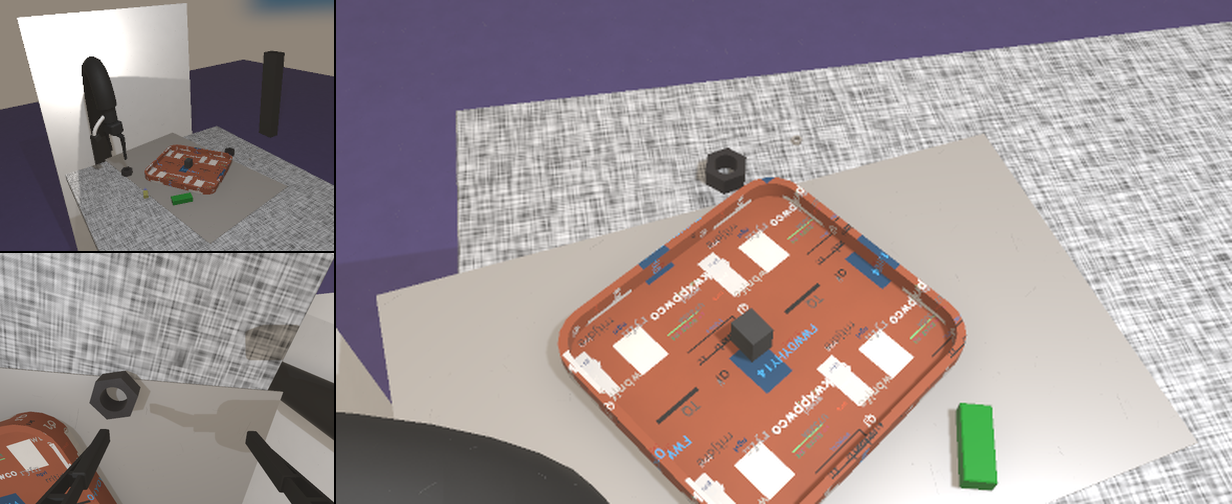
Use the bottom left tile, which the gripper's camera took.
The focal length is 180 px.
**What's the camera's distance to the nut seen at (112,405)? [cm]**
17.1 centimeters

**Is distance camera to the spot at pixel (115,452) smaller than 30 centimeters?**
yes

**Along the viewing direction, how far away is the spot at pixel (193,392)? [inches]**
7.1 inches

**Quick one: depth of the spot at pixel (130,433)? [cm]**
19.6 centimeters

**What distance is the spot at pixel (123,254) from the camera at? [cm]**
13.8 centimeters

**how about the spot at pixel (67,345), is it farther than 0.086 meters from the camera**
yes

